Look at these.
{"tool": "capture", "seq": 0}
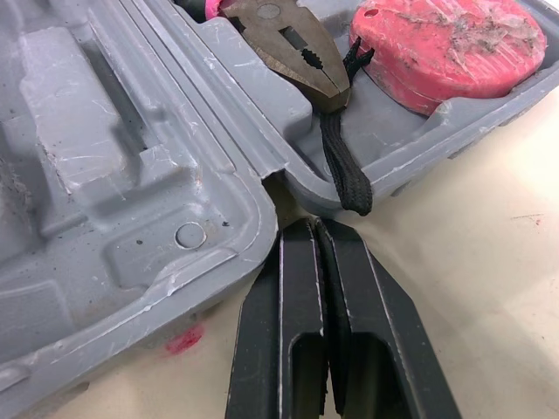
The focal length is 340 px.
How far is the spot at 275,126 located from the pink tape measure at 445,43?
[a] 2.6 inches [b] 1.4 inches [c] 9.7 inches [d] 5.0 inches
a

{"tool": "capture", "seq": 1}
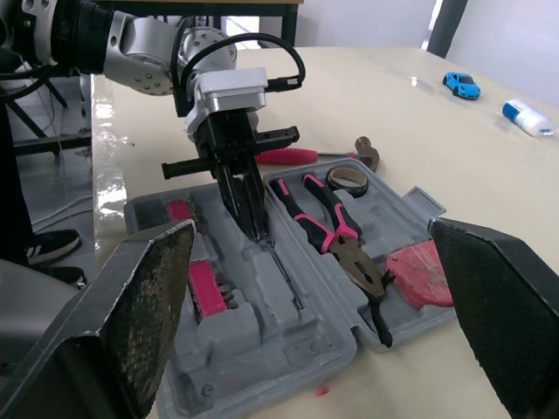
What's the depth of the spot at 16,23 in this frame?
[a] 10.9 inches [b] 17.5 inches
a

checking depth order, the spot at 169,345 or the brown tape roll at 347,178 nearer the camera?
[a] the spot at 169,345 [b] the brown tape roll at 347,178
a

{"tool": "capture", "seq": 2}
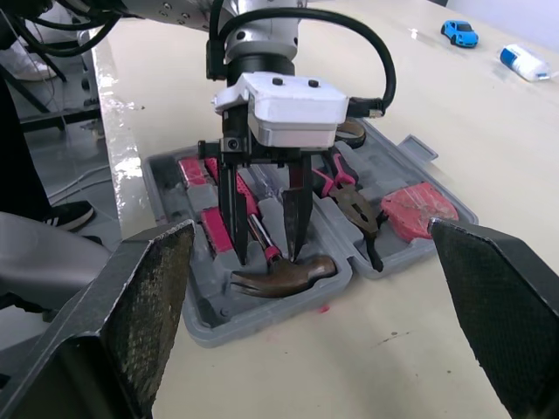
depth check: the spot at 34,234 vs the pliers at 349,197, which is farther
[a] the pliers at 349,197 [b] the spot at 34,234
b

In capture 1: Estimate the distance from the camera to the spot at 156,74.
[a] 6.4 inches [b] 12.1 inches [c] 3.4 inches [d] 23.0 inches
b

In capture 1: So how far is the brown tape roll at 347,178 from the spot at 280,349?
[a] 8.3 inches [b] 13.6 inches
a

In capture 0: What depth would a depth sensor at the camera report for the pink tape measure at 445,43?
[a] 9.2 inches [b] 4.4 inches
b

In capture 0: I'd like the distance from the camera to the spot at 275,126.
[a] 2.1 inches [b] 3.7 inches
b

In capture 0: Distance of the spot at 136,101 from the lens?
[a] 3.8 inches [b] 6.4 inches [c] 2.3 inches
a

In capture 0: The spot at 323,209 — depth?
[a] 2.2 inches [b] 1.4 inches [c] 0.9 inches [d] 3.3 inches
d

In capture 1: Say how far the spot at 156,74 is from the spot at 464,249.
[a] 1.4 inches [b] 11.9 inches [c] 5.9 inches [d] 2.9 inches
b

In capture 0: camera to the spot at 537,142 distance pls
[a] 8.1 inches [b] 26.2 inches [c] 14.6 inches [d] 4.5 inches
d

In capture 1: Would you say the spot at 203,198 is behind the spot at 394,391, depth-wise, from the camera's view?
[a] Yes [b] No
a

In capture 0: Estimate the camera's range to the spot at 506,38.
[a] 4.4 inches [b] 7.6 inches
a

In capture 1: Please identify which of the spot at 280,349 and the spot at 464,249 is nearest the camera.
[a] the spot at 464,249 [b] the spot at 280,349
a

